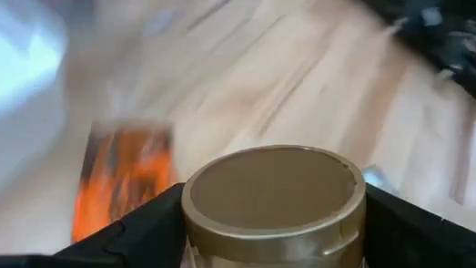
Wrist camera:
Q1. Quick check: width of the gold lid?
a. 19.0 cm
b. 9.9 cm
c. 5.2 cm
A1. c. 5.2 cm

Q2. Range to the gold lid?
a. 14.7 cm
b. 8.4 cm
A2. b. 8.4 cm

